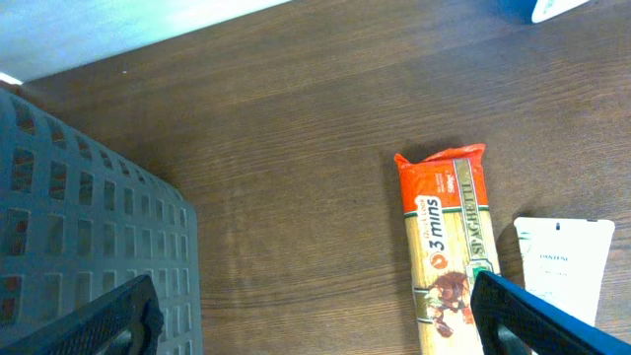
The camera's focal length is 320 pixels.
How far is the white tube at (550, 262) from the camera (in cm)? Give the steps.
Physical size ≈ 7.5 cm
Edges: (522, 256), (602, 273)
Size in the image = √((602 - 522)² + (273 - 256)²) = 82 px
Depth = focal length × physical size / size in the image = 320 × 7.5 / 82 = 29.3 cm
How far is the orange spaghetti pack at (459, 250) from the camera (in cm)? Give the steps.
Physical size ≈ 8.0 cm
Edges: (411, 257), (494, 246)
Size in the image = √((494 - 411)² + (257 - 246)²) = 84 px
Depth = focal length × physical size / size in the image = 320 × 8.0 / 84 = 30.5 cm
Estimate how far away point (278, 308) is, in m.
0.366
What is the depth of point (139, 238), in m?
0.276
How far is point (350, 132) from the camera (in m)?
0.402
